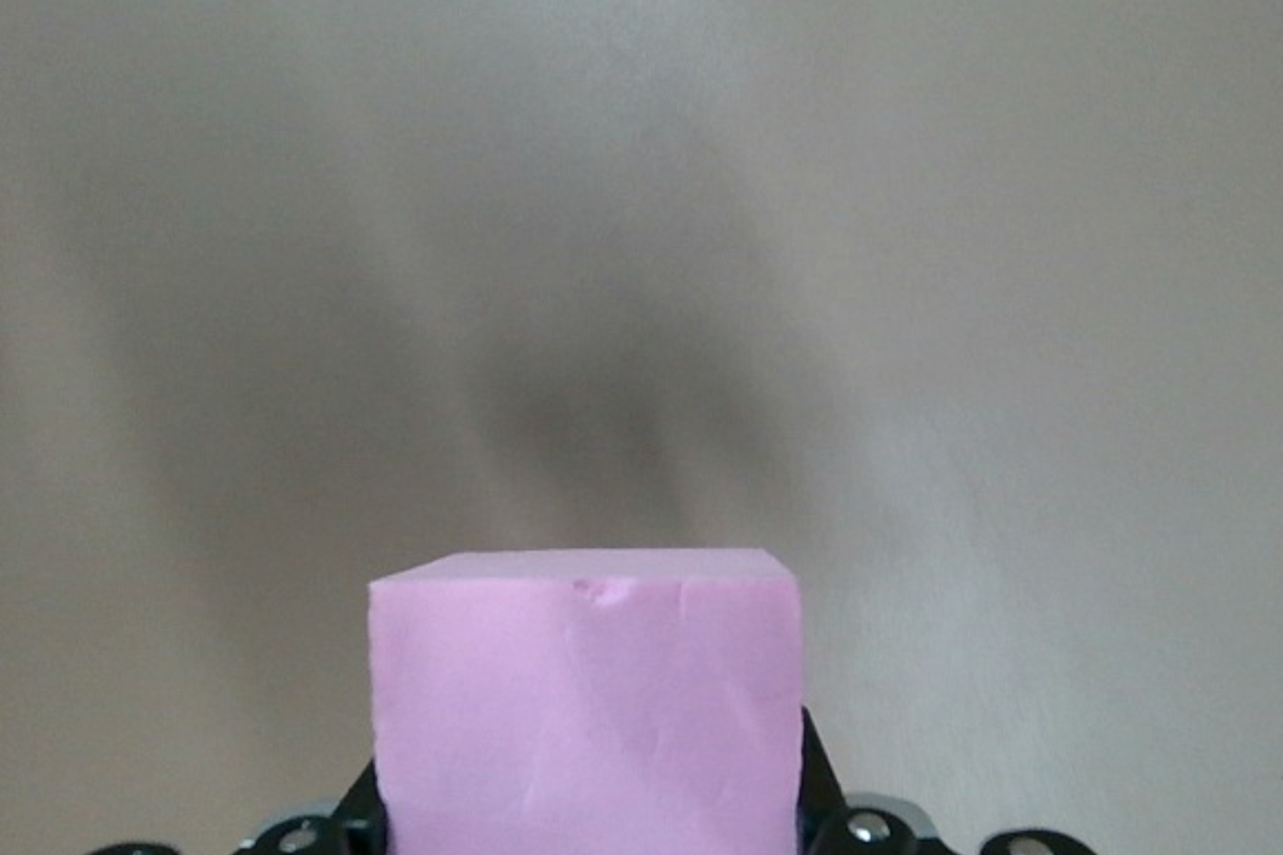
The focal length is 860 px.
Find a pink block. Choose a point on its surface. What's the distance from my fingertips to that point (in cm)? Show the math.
Where the fingertips would meet: at (608, 740), depth ≈ 16.4 cm
Pink block: at (587, 711), depth ≈ 12.0 cm
Ahead = object depth − fingertip depth = 12.0 − 16.4 = -4.4 cm
Right of the fingertips ≈ 0.0 cm
Down from the fingertips ≈ -2.0 cm
Distance = √(ahead² + right² + down²) = √((-4.4)² + 0.0² + (-2.0)²) = 4.8 cm
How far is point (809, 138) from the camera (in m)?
0.339
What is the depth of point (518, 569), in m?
0.137
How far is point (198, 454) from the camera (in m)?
0.369
